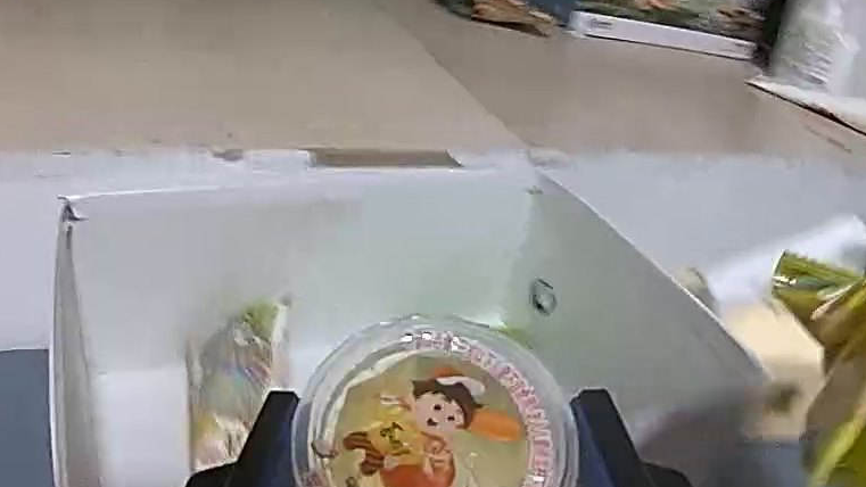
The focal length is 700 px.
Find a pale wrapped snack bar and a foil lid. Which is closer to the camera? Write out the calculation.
Pale wrapped snack bar: pixel (237, 377), depth ≈ 33.2 cm
Foil lid: pixel (434, 454), depth ≈ 11.1 cm
Depths: 11.1 < 33.2
Closer to the camera: foil lid
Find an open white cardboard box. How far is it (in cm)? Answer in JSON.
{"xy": [338, 236], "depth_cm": 39.5}
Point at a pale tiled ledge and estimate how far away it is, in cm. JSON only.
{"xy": [89, 75], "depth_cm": 42.7}
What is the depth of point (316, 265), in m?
0.399
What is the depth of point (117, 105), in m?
0.394
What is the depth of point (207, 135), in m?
0.380
